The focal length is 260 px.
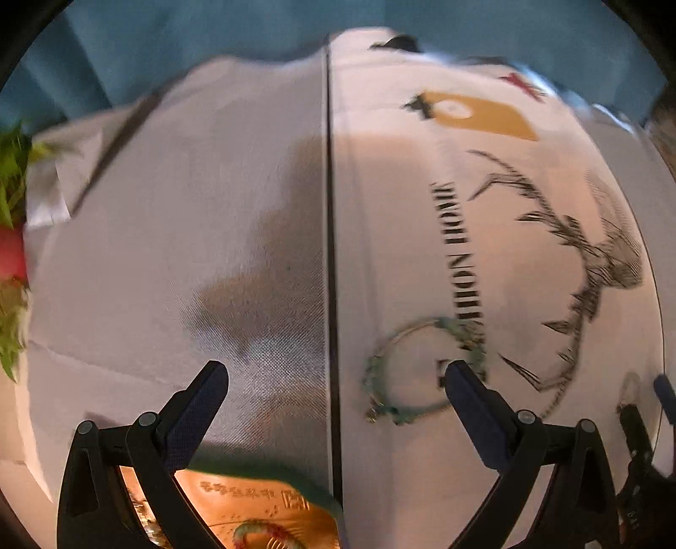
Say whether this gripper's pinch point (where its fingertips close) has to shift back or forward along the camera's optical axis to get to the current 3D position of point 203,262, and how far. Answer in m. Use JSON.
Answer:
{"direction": "forward", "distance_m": 0.024}

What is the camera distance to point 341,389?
12.4 centimetres

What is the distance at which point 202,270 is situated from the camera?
153 millimetres

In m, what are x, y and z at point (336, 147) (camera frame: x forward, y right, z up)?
(0.171, 0.000, 0.102)

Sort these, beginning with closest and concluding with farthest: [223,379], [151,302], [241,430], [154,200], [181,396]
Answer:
[181,396] → [223,379] → [241,430] → [151,302] → [154,200]

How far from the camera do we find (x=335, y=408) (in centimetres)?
12.1

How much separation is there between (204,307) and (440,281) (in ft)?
0.456

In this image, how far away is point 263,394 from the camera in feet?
0.416

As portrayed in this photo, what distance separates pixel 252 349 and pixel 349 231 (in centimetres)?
8.7

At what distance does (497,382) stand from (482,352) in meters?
0.020

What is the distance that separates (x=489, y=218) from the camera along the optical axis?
5.54 inches

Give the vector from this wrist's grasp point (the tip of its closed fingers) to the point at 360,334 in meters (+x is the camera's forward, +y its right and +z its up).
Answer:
(0.000, 0.013, 0.011)

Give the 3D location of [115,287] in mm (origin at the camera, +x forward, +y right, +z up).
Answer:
(162, -188, 0)

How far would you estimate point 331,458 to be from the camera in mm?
113

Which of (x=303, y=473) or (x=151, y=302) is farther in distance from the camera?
(x=151, y=302)

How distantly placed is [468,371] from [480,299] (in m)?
0.052

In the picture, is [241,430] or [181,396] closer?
[181,396]

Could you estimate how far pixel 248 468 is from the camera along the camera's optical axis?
0.114 meters

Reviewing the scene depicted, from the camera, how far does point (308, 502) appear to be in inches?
3.73

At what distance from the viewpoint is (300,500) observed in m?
0.099

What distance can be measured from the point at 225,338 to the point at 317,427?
0.071 m

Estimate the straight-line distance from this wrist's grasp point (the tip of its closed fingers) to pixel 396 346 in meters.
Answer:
0.031

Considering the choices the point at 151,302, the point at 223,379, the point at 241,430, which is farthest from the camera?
the point at 151,302

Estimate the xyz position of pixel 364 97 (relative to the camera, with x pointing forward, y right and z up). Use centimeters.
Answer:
(18.8, 2.6, 17.1)

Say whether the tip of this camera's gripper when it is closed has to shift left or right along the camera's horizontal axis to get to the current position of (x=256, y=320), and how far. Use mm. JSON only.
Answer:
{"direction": "left", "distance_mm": 44}

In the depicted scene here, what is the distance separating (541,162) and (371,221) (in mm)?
167
